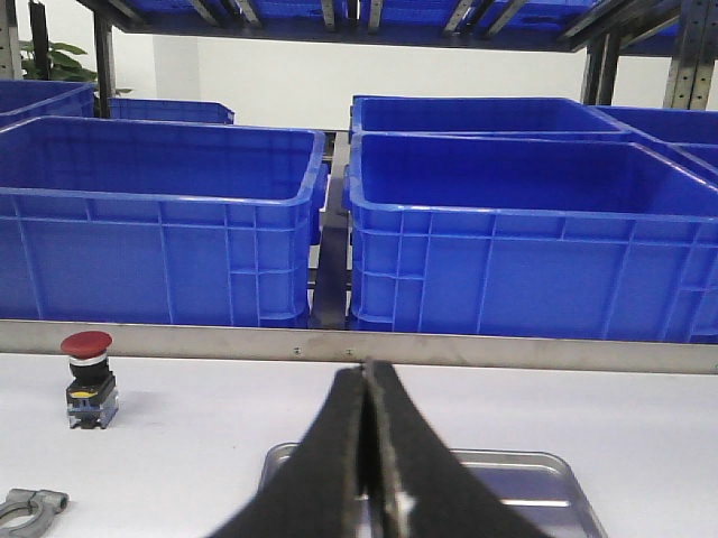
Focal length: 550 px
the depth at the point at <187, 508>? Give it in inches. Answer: 15
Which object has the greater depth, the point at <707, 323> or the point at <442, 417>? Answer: point at <707, 323>
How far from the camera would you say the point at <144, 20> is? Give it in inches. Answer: 89
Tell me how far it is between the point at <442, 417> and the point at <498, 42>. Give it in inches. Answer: 84
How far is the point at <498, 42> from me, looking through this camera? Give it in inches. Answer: 91
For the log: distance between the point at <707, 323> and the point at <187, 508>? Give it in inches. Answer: 21
